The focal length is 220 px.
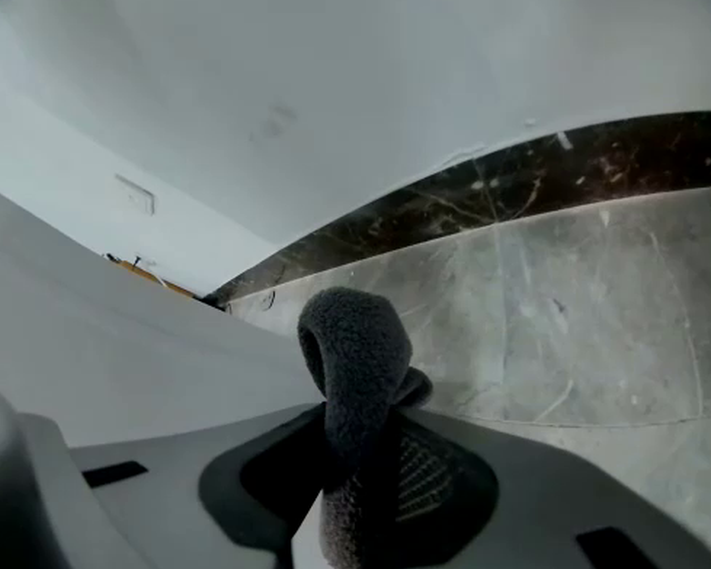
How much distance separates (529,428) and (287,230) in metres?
0.370

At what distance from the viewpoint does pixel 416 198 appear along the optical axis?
21.6cm

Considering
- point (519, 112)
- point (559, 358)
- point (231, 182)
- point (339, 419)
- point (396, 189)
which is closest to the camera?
point (339, 419)

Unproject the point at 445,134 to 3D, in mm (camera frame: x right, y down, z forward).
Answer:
(71, -120, 149)

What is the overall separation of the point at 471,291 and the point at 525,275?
2.16 inches

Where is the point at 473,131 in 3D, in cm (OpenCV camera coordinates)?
(9.0, -12.0, 13.9)

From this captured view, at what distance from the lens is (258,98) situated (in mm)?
148

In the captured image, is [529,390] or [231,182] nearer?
[529,390]

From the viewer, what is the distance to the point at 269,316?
0.524m

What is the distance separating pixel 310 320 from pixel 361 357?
1.12 inches

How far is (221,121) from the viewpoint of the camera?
0.171m

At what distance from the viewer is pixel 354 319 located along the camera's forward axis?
89mm

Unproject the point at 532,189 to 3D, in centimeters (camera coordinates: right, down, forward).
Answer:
(16.4, -8.9, 16.2)

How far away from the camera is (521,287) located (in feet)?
0.574

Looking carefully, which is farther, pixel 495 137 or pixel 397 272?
pixel 397 272

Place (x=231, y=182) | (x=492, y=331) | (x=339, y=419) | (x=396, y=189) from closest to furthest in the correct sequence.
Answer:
(x=339, y=419), (x=492, y=331), (x=396, y=189), (x=231, y=182)

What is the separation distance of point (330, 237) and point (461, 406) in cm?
26.6

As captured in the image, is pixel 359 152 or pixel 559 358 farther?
pixel 359 152

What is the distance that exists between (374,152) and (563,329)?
22.3 cm

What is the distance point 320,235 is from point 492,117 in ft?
0.816

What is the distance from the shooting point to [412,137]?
0.522ft

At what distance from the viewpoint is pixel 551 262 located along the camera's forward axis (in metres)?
0.161

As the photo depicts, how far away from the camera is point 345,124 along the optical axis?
16.2 centimetres
